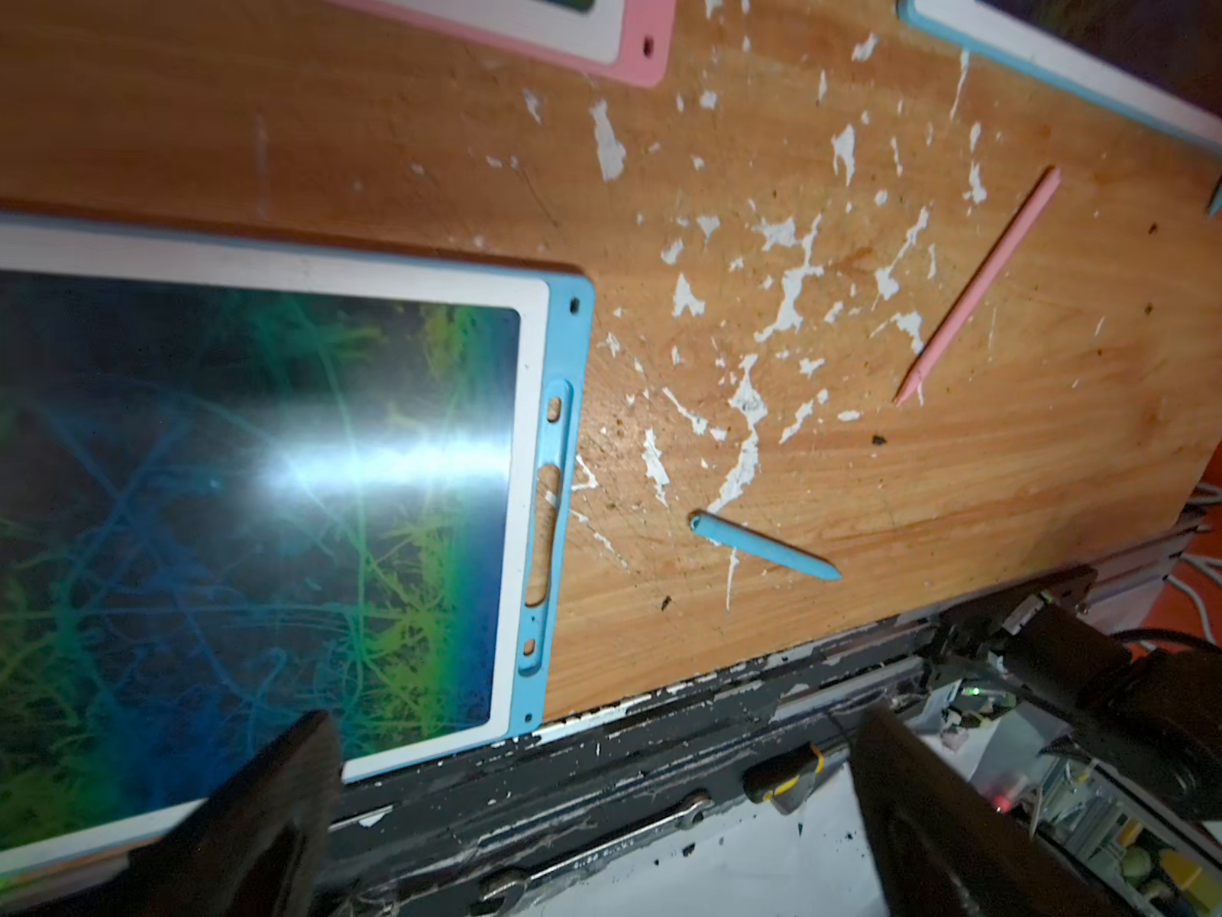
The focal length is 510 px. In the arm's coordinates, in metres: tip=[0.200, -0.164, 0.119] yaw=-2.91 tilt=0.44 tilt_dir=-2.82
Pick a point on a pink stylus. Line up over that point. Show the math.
Pink stylus: pixel (1042, 192)
Spot straight below the gripper: (471, 485)
Error right in the image ~ 0.271 m
Error up in the image ~ 0.084 m
Image right, in the arm's axes = (cos(yaw), sin(yaw)) = (cos(-2.91), sin(-2.91)) = (-0.973, -0.230)
Image up, in the arm's axes = (-sin(yaw), cos(yaw)) = (0.230, -0.973)
Move = error right * image right + error up * image up = 0.271 * (-0.973, -0.230) + 0.084 * (0.230, -0.973) = (-0.244, -0.144) m
Target = tip + move = (0.200, -0.164) + (-0.244, -0.144) = (-0.044, -0.308) m
Length of the move = sqrt((-0.244)**2 + (-0.144)**2) = 0.283 m
Lined up already (within 0.02 m)? 0.283 >= 0.02, so no
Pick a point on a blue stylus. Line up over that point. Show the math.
Blue stylus: pixel (712, 526)
Spot straight below the gripper: (471, 485)
Error right in the image ~ 0.104 m
Error up in the image ~ -0.043 m
Image right, in the arm's axes = (cos(yaw), sin(yaw)) = (cos(-2.91), sin(-2.91)) = (-0.973, -0.230)
Image up, in the arm's axes = (-sin(yaw), cos(yaw)) = (0.230, -0.973)
Move = error right * image right + error up * image up = 0.104 * (-0.973, -0.230) + (-0.043) * (0.230, -0.973) = (-0.111, 0.018) m
Target = tip + move = (0.200, -0.164) + (-0.111, 0.018) = (0.089, -0.146) m
Length of the move = sqrt((-0.111)**2 + 0.018**2) = 0.112 m
Lined up already (within 0.02 m)? 0.112 >= 0.02, so no
